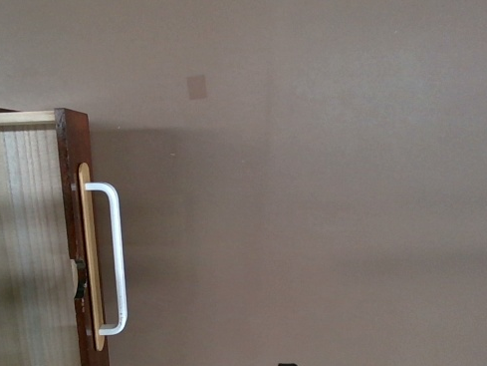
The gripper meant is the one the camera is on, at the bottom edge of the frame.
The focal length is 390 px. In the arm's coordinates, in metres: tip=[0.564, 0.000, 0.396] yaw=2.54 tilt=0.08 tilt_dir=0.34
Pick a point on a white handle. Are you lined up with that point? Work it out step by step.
White handle: at (105, 330)
Going straight down, the gripper lands at: (192, 202)
Offset right in the image ≈ -0.098 m
Offset up in the image ≈ -0.126 m
Image right, in the arm's axes = (cos(yaw), sin(yaw)) = (cos(2.54), sin(2.54)) = (-0.824, 0.566)
Image up, in the arm's axes = (-sin(yaw), cos(yaw)) = (-0.566, -0.824)
Move = offset right * image right + offset up * image up = -0.098 * (-0.824, 0.566) + (-0.126) * (-0.566, -0.824) = (0.152, 0.048) m
Target = tip + move = (0.564, 0.000) + (0.152, 0.048) = (0.716, 0.048) m
Length of the move = sqrt(0.152^2 + 0.048^2) = 0.159 m
Lined up (within 0.02 m)? 0.159 >= 0.02, so no
